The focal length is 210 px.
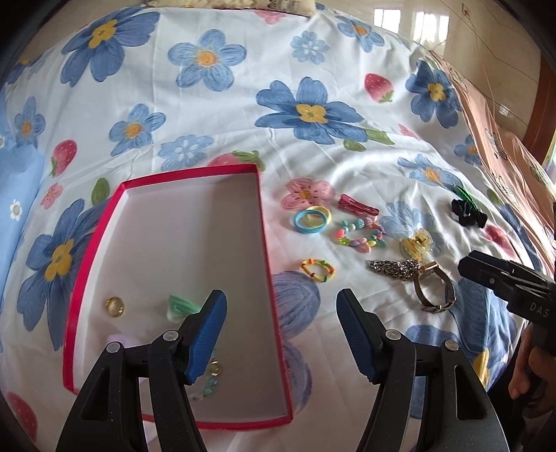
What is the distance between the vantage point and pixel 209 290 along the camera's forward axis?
18.9 cm

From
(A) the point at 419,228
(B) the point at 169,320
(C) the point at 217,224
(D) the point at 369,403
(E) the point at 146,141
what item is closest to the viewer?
(D) the point at 369,403

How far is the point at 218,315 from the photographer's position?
10.0 cm

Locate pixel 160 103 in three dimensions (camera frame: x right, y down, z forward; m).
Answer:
(-0.277, -0.307, 0.357)

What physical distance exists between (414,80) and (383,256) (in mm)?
707

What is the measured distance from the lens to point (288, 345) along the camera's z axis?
0.541ft

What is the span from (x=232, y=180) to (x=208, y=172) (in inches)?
1.40

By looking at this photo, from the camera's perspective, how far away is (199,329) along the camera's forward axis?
0.079 m

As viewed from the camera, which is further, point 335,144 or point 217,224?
point 335,144

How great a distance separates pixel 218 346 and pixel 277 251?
4.48 inches

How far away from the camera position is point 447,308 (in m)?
0.175

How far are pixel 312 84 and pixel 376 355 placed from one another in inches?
23.74

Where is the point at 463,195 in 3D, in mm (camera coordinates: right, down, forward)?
(369, -87, 312)

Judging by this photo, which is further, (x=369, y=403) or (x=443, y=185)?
(x=443, y=185)

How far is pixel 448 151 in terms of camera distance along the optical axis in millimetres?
518

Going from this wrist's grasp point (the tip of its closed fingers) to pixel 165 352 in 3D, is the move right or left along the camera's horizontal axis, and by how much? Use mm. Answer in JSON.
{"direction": "left", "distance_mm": 42}

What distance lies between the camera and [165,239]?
0.730ft

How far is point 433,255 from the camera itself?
237 mm

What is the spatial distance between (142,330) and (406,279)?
28.0 cm

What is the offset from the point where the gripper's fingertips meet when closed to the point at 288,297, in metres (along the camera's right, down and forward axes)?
(0.007, 0.019, 0.062)

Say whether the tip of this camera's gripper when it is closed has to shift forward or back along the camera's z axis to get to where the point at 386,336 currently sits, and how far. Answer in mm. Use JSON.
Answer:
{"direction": "back", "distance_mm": 61}

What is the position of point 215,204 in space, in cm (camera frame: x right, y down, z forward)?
(-8.3, -4.2, 26.0)

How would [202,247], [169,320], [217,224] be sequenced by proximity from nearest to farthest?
[169,320], [202,247], [217,224]

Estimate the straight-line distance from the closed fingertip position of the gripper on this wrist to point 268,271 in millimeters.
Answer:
49

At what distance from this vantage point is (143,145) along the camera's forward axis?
1.162 feet

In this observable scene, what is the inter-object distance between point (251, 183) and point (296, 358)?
8.64 inches

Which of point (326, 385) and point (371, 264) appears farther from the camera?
point (371, 264)
